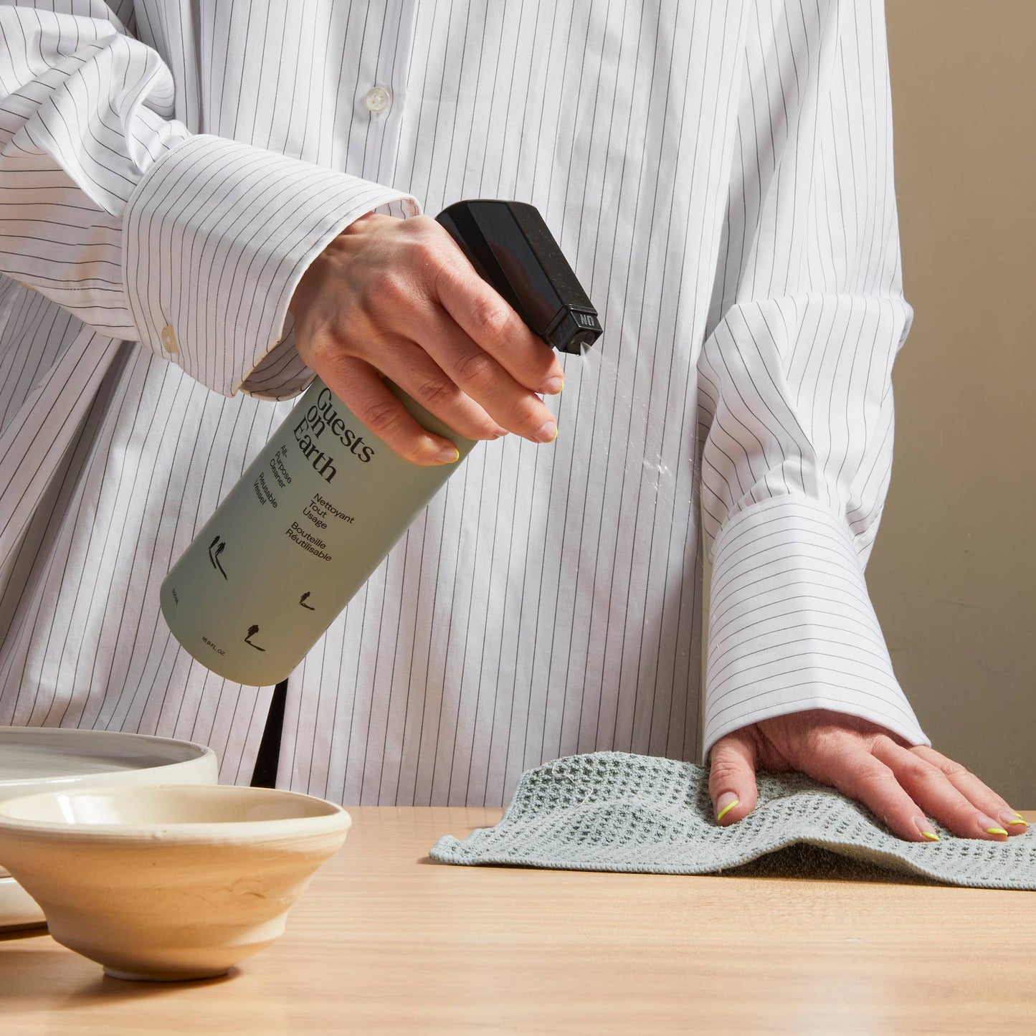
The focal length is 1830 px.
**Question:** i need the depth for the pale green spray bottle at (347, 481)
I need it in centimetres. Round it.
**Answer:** 78 cm

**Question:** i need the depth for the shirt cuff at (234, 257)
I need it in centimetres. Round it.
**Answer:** 85 cm

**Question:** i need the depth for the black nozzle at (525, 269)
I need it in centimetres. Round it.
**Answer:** 73 cm

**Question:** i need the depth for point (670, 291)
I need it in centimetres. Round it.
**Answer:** 109 cm

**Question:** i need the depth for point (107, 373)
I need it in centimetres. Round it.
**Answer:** 108 cm

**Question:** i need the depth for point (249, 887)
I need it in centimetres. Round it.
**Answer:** 59 cm

